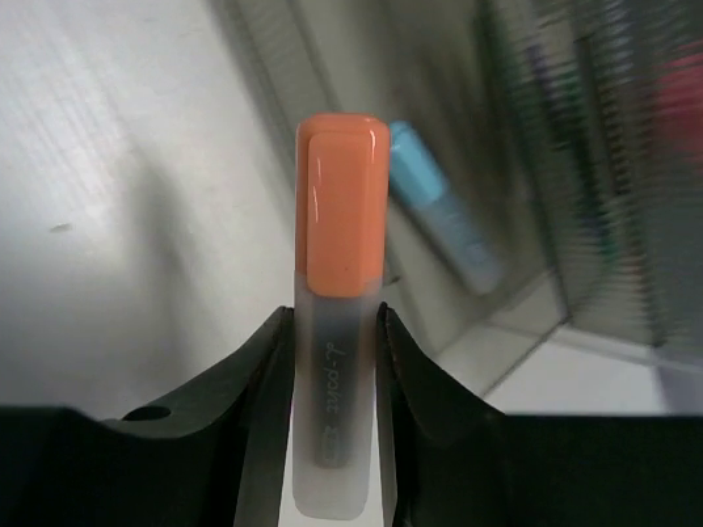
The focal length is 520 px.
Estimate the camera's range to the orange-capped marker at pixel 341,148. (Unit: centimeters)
11.7 centimeters

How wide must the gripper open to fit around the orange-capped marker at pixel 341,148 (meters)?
0.020 meters

